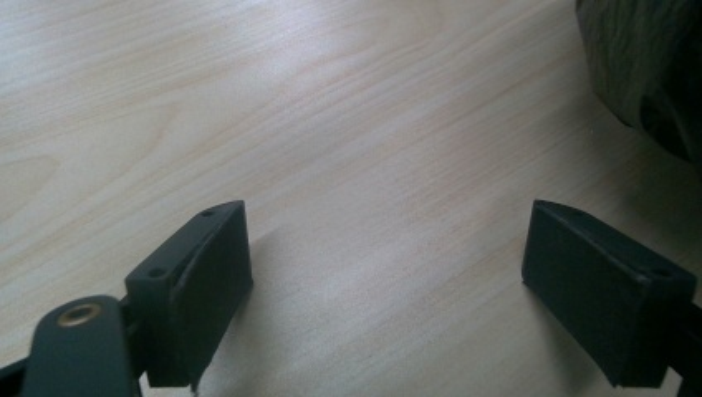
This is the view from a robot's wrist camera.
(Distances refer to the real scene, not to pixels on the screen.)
Estimate the distance that separates point column 83, row 311 and point column 68, row 330.
about 0.4cm
how far away is point column 95, row 230 from the camera in this shot
about 13.1cm
Is point column 68, row 330 further back in the scene than point column 418, row 234? True or false?
false
Is point column 83, row 311 in front of point column 293, row 146, as seen from the camera? True or false?
true
Distance from point column 293, row 146 to point column 510, row 240?
about 9.1cm
Along the viewing direction, how far away is point column 133, row 129?
about 15.0cm
